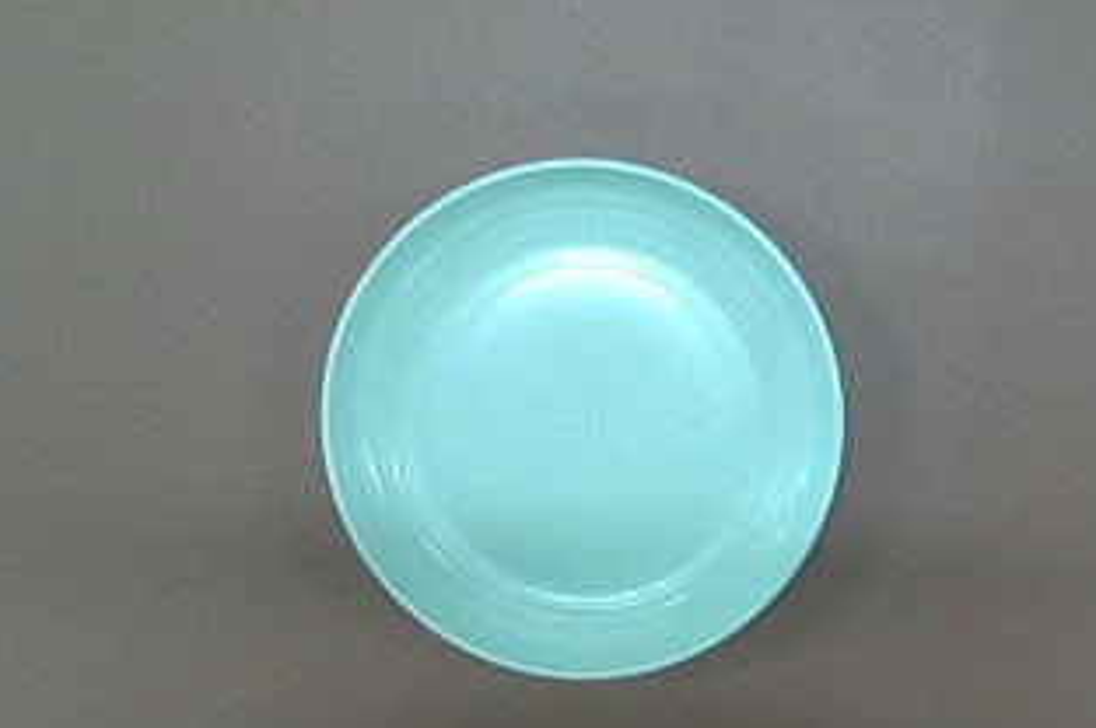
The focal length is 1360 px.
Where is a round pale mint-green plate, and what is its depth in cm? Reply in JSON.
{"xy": [579, 421], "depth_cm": 53.3}
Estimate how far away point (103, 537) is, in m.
0.550
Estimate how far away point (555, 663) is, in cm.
53.1
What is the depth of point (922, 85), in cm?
51.5
